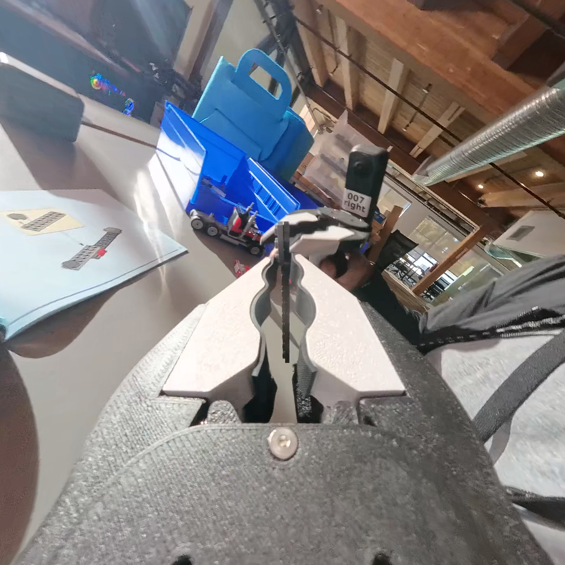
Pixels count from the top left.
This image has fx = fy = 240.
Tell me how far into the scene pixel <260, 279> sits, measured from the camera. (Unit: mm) around 111 mm
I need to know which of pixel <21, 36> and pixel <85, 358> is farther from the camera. pixel <21, 36>
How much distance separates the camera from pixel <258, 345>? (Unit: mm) around 77 mm
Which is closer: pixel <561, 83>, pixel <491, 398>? pixel <491, 398>
